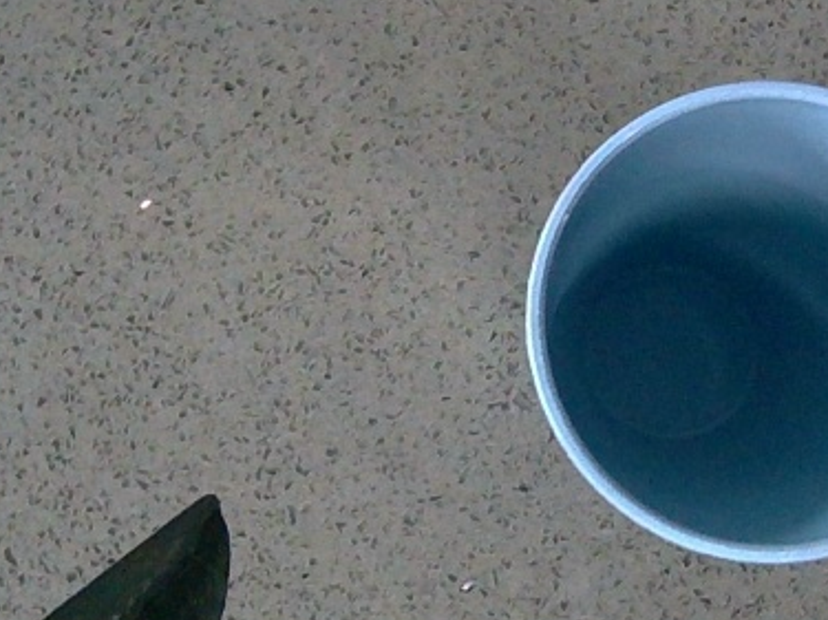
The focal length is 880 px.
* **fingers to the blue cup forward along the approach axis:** 12.0 centimeters
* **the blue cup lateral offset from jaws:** Right 6.3 centimeters
